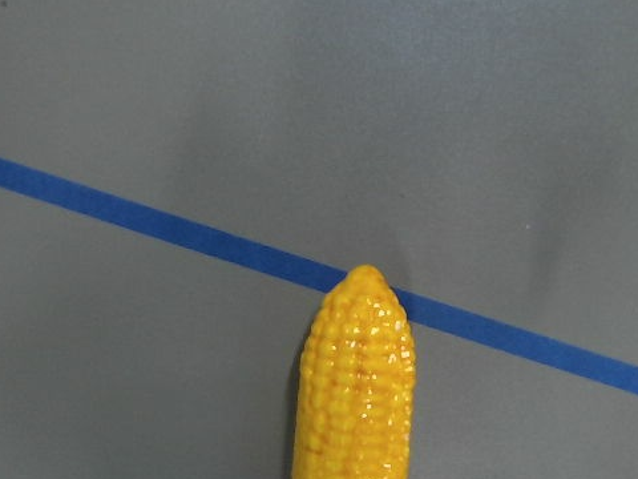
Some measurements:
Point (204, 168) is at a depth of twenty-one centimetres.
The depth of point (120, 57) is twenty-one centimetres.
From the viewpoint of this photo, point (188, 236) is twenty-two centimetres away.
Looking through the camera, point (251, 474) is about twenty-three centimetres away.
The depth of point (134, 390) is twenty-two centimetres.
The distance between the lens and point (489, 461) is twenty-two centimetres.
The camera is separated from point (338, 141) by twenty-one centimetres.
